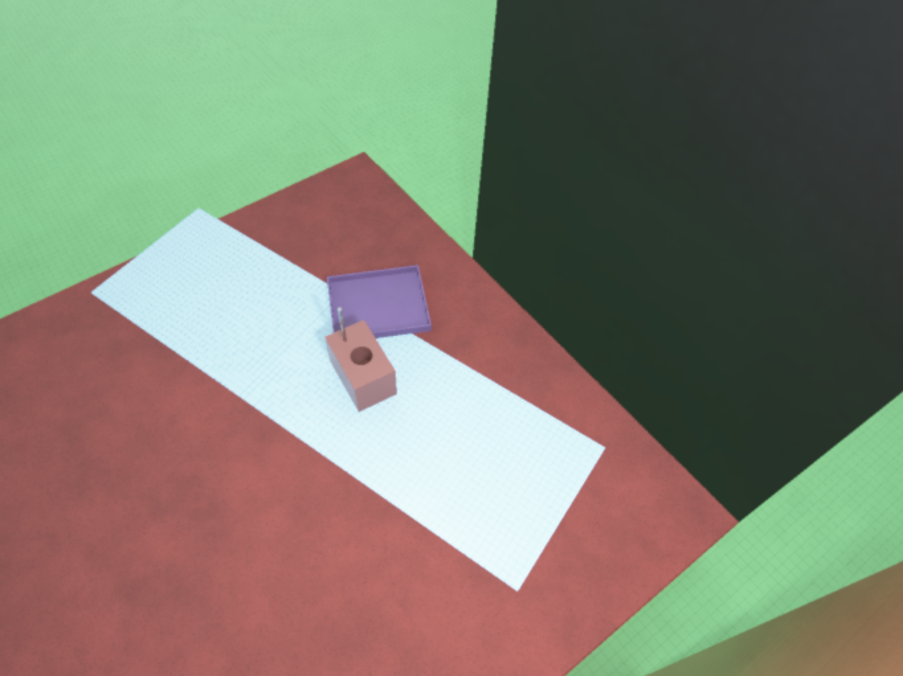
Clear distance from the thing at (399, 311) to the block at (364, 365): 0.8 cm
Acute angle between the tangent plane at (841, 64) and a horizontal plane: 90°
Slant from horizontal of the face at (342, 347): 2°
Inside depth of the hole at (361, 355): 3.0 cm
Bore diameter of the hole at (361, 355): 2.7 cm
